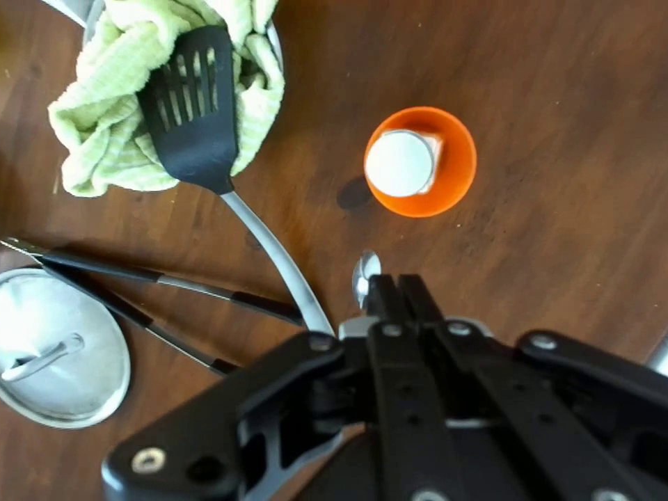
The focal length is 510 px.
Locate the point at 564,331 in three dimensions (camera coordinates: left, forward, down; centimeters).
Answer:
(-20.9, 47.7, 7.4)

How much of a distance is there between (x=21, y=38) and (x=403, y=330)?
0.500m

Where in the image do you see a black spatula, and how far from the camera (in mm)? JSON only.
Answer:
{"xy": [197, 132], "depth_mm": 363}

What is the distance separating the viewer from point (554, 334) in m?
0.126

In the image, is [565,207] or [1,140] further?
[1,140]

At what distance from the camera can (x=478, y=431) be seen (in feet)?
0.318

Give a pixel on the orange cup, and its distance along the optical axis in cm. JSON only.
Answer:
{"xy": [458, 168], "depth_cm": 37.2}

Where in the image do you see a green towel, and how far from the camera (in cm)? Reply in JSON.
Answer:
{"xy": [99, 139], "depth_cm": 36.2}

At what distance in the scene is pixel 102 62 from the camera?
0.348m

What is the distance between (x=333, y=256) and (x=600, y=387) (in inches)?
14.89

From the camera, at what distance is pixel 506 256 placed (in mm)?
463

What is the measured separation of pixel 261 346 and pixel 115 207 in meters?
0.203

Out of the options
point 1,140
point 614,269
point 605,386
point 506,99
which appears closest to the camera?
point 605,386

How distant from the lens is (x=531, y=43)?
412 millimetres

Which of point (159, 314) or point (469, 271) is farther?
point (159, 314)

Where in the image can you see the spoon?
(367, 268)

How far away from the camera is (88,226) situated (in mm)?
506

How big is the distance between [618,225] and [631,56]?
134mm

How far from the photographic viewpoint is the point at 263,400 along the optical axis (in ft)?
0.327

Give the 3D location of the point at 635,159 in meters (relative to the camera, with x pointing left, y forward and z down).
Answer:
(-0.243, 0.427, -0.073)

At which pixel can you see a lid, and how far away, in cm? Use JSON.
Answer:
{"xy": [51, 348], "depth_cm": 54.1}

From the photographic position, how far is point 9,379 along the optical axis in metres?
0.539
